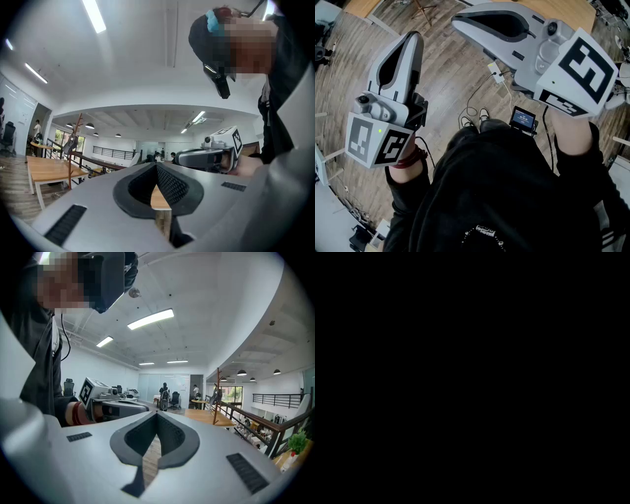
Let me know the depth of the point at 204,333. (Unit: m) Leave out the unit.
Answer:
2.63
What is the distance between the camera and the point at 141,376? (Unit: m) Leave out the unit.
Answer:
6.30
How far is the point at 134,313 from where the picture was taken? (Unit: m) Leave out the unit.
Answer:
1.99
